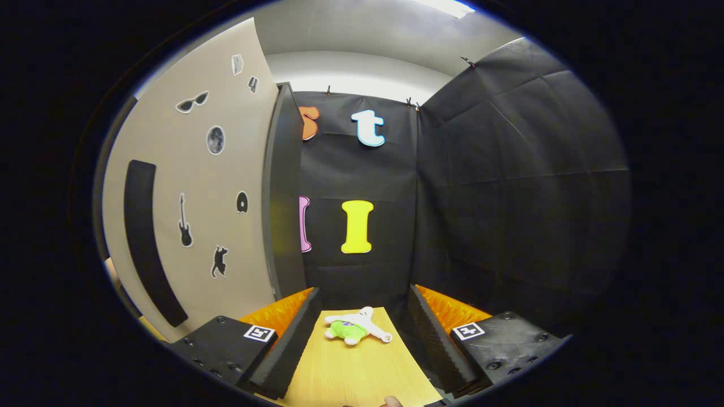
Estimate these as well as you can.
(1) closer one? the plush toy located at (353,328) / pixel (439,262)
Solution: The plush toy located at (353,328) is the nearer one.
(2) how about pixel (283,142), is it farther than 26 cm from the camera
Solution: Yep
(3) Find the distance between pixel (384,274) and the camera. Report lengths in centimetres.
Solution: It's 97.5 cm away.
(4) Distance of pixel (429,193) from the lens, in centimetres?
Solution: Around 92.2 cm.
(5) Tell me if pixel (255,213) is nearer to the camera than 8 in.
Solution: Nope
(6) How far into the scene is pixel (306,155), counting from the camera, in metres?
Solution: Close to 0.829 m.
